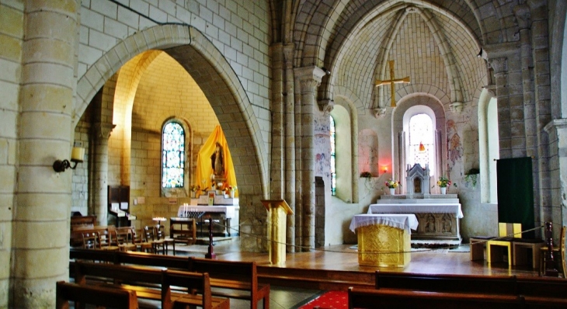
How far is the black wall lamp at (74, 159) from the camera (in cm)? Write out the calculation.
Endpoints: (54, 171), (84, 148)
Actual size ≈ 41.1 cm
Apparent size = sqrt((84 - 54)^2 + (171 - 148)^2) = 38 px
Focal length ≈ 490 px
Depth = focal length * actual size / apparent size = 490 * 41.1 / 38 = 530.0 cm
